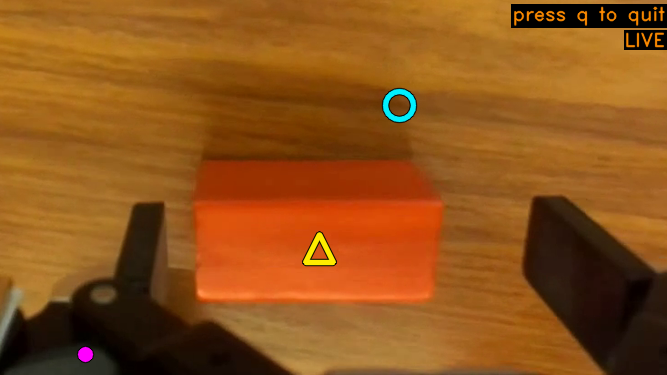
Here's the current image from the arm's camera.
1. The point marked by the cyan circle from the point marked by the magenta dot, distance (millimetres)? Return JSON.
{"result_mm": 111}
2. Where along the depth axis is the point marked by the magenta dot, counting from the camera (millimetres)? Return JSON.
{"result_mm": 106}
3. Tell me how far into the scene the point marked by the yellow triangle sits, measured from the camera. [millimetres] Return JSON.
{"result_mm": 164}
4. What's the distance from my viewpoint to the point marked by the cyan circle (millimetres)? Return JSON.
{"result_mm": 186}
